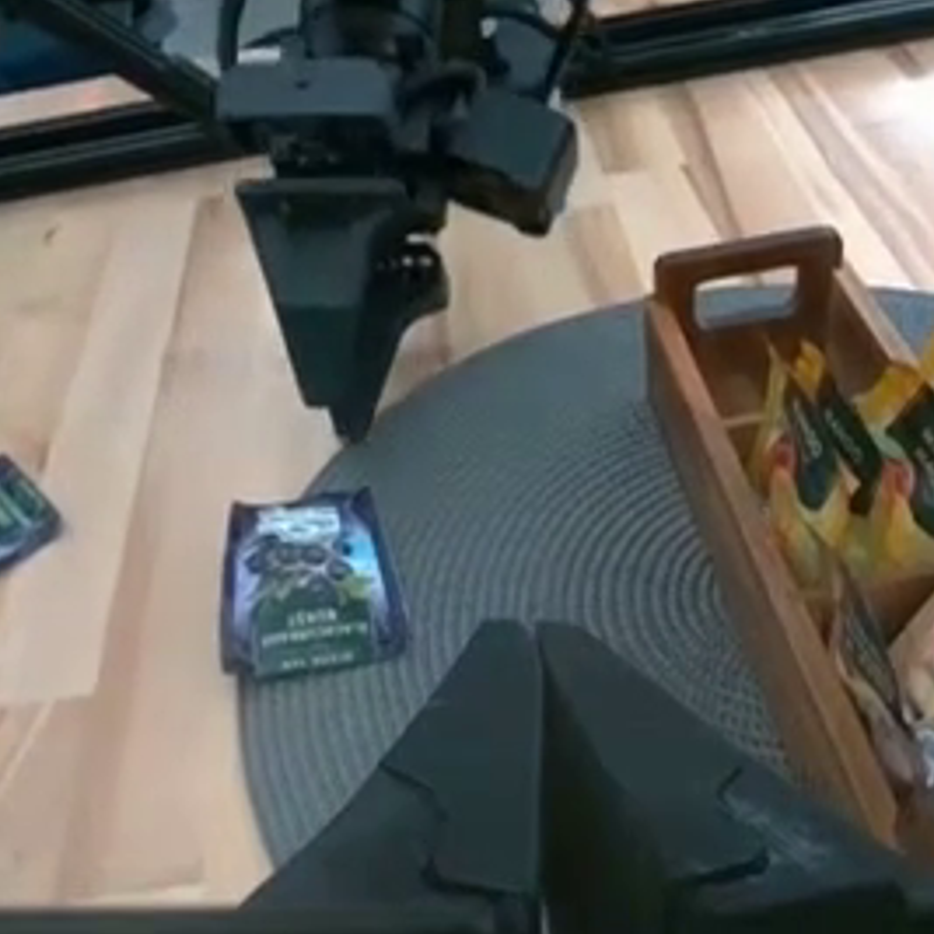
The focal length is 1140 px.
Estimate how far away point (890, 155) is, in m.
0.582
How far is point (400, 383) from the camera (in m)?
0.503
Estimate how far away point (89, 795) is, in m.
0.365
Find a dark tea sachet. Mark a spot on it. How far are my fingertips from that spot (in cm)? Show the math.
Where the fingertips would meet: at (532, 672), depth: about 10.9 cm
Dark tea sachet: at (313, 596), depth: about 39.8 cm
Forward = object depth - fingertip depth = 39.8 - 10.9 = 28.9 cm
Right of the fingertips: about -4.9 cm
Down from the fingertips: about 2.2 cm
Total distance = sqrt(forward^2 + right^2 + down^2) = sqrt(28.9^2 + (-4.9)^2 + 2.2^2) = 29.4 cm
